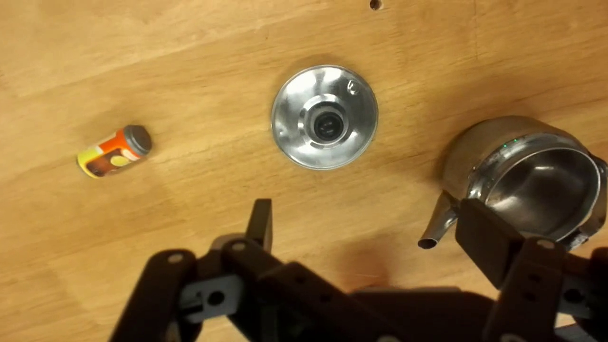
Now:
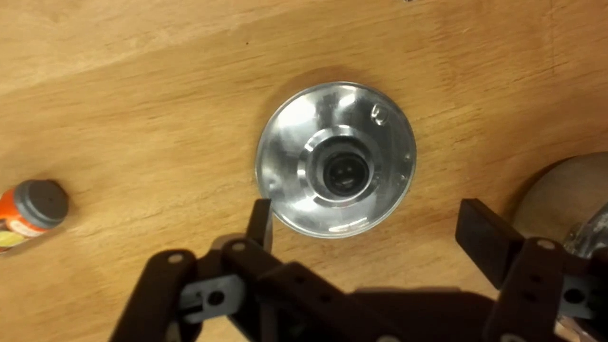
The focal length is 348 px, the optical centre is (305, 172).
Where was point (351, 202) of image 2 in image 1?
[333, 145]
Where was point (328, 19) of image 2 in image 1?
[320, 22]
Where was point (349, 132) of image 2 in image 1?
[332, 98]
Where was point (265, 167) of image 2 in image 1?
[277, 121]
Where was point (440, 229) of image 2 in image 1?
[396, 167]
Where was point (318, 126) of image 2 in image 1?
[311, 94]
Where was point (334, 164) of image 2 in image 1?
[321, 119]
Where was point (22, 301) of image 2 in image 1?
[119, 205]
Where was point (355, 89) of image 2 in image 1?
[337, 70]
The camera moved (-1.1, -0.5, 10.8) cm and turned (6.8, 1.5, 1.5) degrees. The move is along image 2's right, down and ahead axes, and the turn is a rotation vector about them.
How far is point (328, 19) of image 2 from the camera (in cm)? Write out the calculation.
Same point in image 1: (320, 22)
Lens distortion: small
With the camera's turn undone = (320, 22) rotated by (-6.8, -1.5, -1.5) degrees = (307, 69)
Parallax in y = 69 - 19 = 50 px
Pixels from centre = 69 - 172 = -103 px
Depth = (focal length * move down - pixels from centre * move ahead) / parallax = (348 * (-0.5) - (-103) * 10.8) / 50 = (-174 - (-1112.4)) / 50 = 938.4 / 50 = 18.8 cm
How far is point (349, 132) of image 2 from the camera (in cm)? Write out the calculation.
Same point in image 1: (332, 98)
Lens distortion: small
With the camera's turn undone = (332, 98) rotated by (-6.8, -1.5, -1.5) degrees = (321, 140)
Parallax in x = 321 - 349 = -28 px
Pixels from centre = 321 - 305 = 16 px
Depth = (focal length * move right - pixels from centre * move ahead) / parallax = (348 * (-1.1) - 16 * 10.8) / (-28) = (-382.8 - 172.8) / (-28) = -555.6 / (-28) = 19.8 cm
